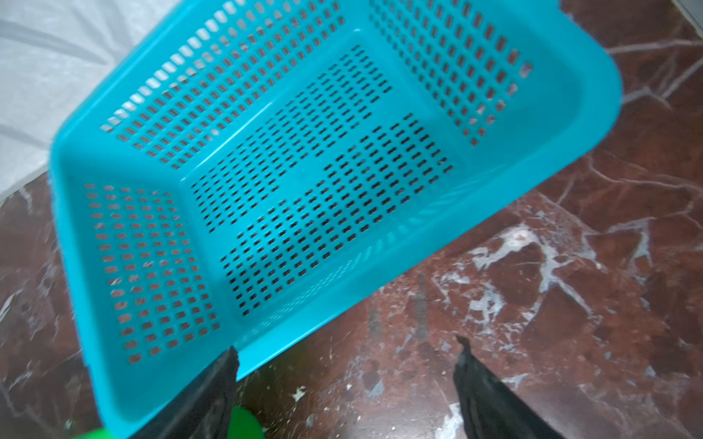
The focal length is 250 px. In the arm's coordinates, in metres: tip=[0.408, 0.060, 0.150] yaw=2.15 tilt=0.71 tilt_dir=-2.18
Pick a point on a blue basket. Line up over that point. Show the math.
Blue basket: at (304, 171)
Spot straight below the gripper: (387, 308)
Gap right in the picture ~ -0.082 m
Gap up in the picture ~ 0.130 m
Picture right, in the arm's axes = (cos(yaw), sin(yaw)) = (cos(2.15), sin(2.15)) = (-0.547, 0.837)
Picture up, in the arm's axes = (-sin(yaw), cos(yaw)) = (-0.837, -0.547)
Move = gap right * picture right + gap up * picture up = -0.082 * (-0.547, 0.837) + 0.130 * (-0.837, -0.547) = (-0.064, -0.140) m
New position = tip + move = (0.408, 0.060) + (-0.064, -0.140) = (0.344, -0.080) m
Distance to move = sqrt((-0.064)**2 + (-0.140)**2) = 0.154 m
Lined up before the move (within 0.02 m)? 0.154 >= 0.02, so no
